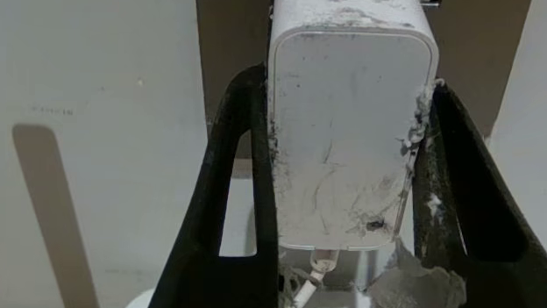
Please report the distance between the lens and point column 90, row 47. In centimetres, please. It's about 17.0 cm away.
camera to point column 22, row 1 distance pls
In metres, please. Roughly 0.163 m.
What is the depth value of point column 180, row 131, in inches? 7.3 in or so.
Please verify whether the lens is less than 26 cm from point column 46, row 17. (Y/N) Y
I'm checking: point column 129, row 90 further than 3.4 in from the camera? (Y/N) Y
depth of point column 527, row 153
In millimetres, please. Looks like 190 mm.
